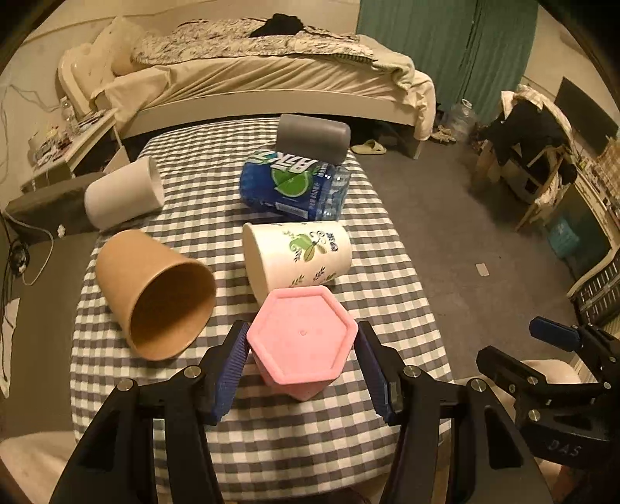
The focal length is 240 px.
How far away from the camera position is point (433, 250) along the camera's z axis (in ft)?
3.094

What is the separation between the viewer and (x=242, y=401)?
16.5cm

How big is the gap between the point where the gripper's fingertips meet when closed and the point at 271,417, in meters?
0.093

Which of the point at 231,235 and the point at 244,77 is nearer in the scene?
the point at 231,235

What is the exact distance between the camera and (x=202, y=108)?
92.1 cm

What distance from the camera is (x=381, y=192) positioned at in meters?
1.127

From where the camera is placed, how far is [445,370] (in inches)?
7.32

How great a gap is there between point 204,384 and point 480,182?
6.595ft

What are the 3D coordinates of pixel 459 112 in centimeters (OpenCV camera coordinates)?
(158.5, -153.5, 161.7)

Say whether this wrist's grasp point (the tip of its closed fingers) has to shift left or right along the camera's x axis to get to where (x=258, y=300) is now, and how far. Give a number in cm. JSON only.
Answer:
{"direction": "left", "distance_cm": 3.7}

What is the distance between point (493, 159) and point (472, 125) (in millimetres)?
947

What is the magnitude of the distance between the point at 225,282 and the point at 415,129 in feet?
4.889

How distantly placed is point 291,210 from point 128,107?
4.171 ft

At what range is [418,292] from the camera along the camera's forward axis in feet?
0.758

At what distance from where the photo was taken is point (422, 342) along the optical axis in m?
0.201

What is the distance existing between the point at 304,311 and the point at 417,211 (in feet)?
3.820

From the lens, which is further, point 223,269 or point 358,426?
point 223,269

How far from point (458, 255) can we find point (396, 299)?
3.164ft

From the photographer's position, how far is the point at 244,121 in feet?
1.354

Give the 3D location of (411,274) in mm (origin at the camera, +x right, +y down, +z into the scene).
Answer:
(122, 10, 243)

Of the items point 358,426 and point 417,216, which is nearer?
point 358,426

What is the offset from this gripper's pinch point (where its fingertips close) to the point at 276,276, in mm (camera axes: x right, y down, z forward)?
(-16, -28, 28)

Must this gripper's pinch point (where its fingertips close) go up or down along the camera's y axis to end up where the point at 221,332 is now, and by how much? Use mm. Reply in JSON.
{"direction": "down", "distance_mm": 23}

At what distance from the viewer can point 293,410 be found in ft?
0.540

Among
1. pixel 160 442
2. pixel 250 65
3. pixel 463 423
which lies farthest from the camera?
pixel 250 65

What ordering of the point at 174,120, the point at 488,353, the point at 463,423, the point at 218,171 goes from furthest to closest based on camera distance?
the point at 174,120 → the point at 218,171 → the point at 488,353 → the point at 463,423

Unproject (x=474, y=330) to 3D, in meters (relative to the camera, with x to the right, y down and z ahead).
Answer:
(0.693, 0.260, 0.740)
